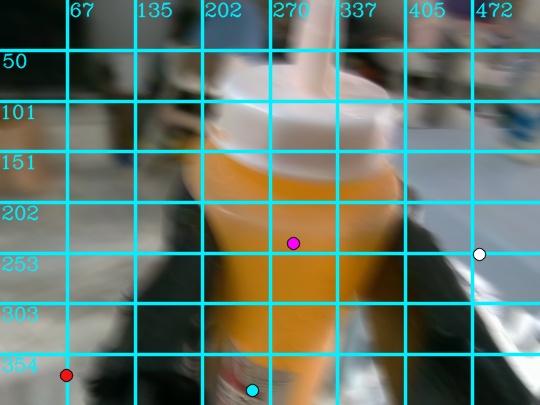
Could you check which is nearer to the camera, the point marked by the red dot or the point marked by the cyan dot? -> the point marked by the cyan dot
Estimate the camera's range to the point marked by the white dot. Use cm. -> roughly 29.8 centimeters
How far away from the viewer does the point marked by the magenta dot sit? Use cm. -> roughly 6.5 centimeters
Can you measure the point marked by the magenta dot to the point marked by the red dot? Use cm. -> roughly 109.5 centimeters
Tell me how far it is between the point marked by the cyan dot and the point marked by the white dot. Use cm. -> roughly 26.1 centimeters
